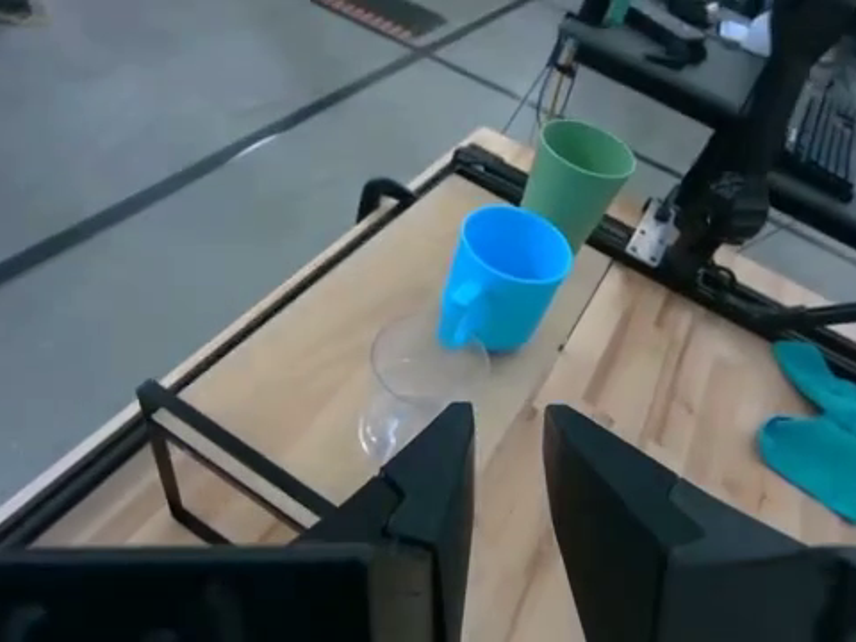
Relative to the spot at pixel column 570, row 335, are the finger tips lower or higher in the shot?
Lower.
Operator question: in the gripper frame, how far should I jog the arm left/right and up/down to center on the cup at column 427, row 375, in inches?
1.4 inches to the left and 5.2 inches down.
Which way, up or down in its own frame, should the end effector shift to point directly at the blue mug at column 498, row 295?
Down.
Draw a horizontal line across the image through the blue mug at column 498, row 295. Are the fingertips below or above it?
Below.
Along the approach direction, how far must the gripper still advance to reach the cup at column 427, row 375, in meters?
0.309 meters.
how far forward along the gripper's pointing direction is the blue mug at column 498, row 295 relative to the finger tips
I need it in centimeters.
32.7 centimeters.
